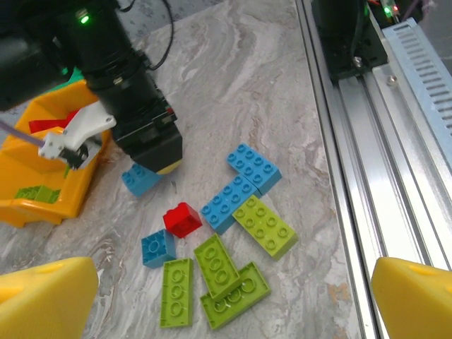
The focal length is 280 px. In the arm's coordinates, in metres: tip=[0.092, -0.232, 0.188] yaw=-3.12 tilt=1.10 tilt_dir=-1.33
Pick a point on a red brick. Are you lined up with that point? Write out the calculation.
Red brick: at (182, 219)
Spot straight below the gripper: (318, 325)
Gap right in the picture ≈ -0.122 m
Gap up in the picture ≈ 0.104 m
Picture right, in the arm's axes = (cos(yaw), sin(yaw)) = (cos(-3.12), sin(-3.12)) = (-1.000, -0.022)
Picture up, in the arm's axes = (-sin(yaw), cos(yaw)) = (0.022, -1.000)
Move = gap right × picture right + gap up × picture up = -0.122 × (-1.000, -0.022) + 0.104 × (0.022, -1.000) = (0.124, -0.101) m
New position = tip + move = (0.092, -0.232) + (0.124, -0.101) = (0.216, -0.333) m
Length of the move = √(0.124² + (-0.101)²) = 0.160 m
Lined up (within 0.02 m)? 0.160 ≥ 0.02, so no
